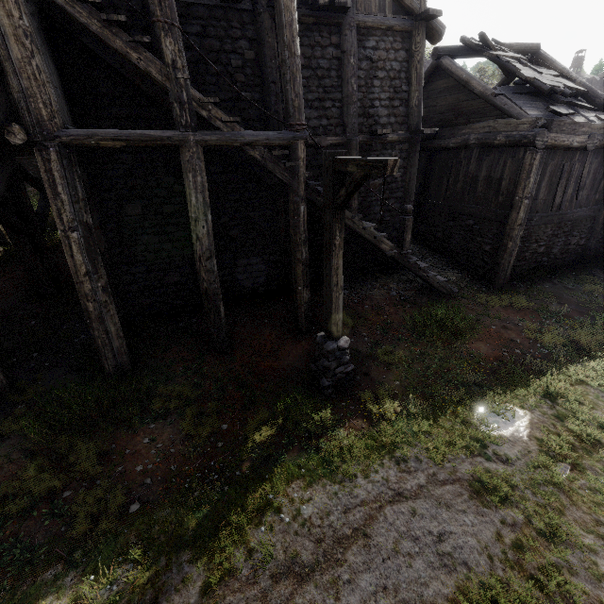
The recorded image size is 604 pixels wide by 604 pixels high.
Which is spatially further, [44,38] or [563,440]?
[44,38]

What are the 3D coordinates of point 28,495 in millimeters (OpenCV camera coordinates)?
(-4205, 2985, 4648)

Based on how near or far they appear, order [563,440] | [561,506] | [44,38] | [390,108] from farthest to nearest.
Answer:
[390,108] > [44,38] > [563,440] > [561,506]

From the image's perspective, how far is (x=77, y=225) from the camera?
5.72 m

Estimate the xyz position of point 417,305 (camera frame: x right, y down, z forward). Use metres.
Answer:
(3.91, 0.11, 10.23)

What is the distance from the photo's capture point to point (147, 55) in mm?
5297

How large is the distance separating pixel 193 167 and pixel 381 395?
617 centimetres

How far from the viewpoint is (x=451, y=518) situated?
4.27 meters

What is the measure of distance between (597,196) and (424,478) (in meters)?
13.7

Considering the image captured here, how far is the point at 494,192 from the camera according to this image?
10.9 m

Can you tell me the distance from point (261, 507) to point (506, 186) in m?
12.1

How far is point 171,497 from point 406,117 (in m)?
11.8

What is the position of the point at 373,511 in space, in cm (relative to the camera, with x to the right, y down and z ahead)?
(103, 301, 435)

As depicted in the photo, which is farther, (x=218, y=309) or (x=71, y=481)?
(x=218, y=309)

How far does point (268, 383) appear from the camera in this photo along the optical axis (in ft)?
22.9

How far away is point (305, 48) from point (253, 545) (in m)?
10.8

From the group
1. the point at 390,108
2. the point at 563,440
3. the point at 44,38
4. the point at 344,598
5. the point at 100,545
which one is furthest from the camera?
the point at 390,108

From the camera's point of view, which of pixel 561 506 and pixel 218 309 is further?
pixel 218 309

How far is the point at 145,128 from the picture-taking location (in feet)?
24.3

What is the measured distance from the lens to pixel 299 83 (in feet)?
20.7

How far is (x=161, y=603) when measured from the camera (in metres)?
3.45

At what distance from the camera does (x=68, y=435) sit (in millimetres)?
5352

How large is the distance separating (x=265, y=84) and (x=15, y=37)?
5.09 m
